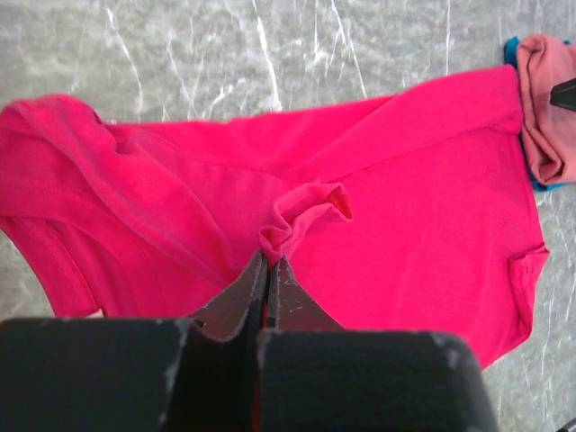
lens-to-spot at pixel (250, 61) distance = 32.6 centimetres.
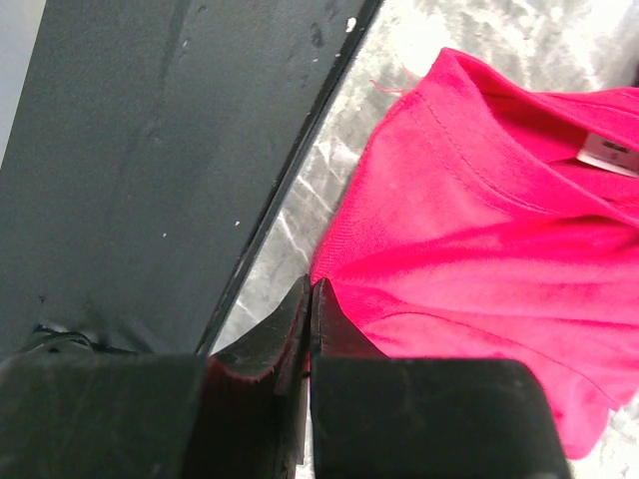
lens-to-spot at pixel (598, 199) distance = 17.6 centimetres.
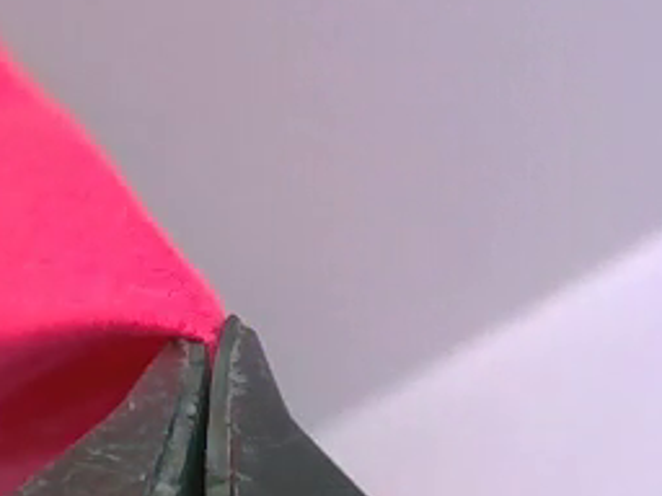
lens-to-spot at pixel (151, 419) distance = 10.3 centimetres.
